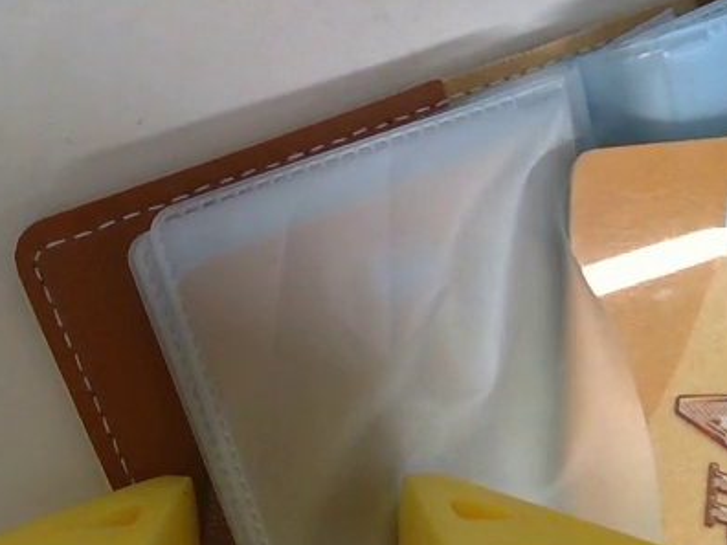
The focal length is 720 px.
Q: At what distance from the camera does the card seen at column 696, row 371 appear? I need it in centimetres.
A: 10.4
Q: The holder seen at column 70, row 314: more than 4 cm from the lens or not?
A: yes
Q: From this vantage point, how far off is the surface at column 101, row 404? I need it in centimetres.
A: 8.7
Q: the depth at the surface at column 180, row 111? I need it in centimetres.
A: 8.7
